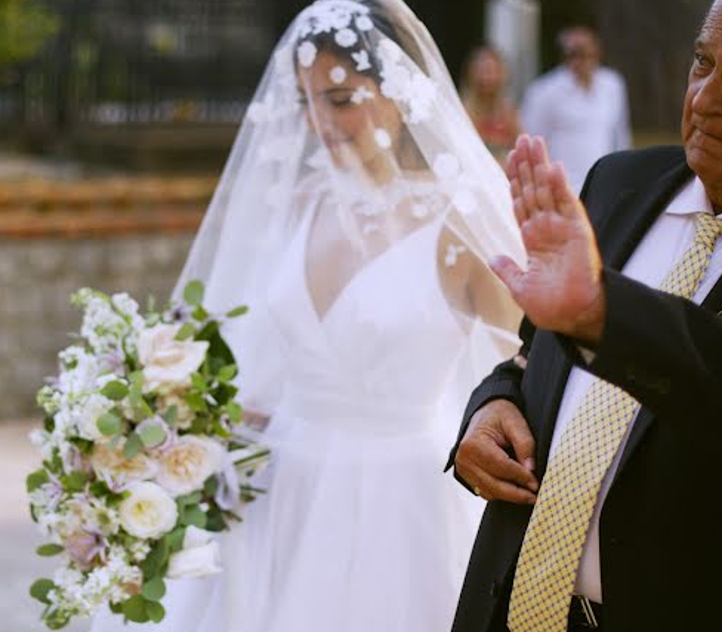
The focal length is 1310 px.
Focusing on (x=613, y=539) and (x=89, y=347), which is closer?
(x=613, y=539)

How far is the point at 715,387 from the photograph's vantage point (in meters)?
1.73

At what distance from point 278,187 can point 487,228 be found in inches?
24.6

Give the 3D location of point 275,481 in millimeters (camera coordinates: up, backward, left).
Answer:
(-434, -3432, 223)

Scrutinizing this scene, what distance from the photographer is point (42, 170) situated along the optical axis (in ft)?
44.2

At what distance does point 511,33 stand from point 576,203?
39.6 feet

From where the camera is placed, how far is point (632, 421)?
2.16 metres

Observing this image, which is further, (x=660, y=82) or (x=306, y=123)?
(x=660, y=82)

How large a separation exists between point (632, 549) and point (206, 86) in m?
13.0

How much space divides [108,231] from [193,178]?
12.9 ft

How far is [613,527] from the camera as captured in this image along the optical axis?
2.12 metres

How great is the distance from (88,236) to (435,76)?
4766 millimetres

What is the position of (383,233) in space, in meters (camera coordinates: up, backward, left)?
(0.22, -3.41, -0.06)

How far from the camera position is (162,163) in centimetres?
1340

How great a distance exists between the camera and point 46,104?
15.3m

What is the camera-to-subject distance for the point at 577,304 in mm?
1746

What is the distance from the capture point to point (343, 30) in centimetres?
336

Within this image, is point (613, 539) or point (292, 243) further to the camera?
point (292, 243)

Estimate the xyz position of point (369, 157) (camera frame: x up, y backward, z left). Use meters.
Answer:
(0.42, -3.44, -0.02)

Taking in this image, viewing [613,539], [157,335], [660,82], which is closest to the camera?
[613,539]

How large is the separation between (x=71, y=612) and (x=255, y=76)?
41.0 ft

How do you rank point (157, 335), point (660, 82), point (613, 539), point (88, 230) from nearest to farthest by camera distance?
point (613, 539) < point (157, 335) < point (88, 230) < point (660, 82)

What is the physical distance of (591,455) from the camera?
2179 millimetres
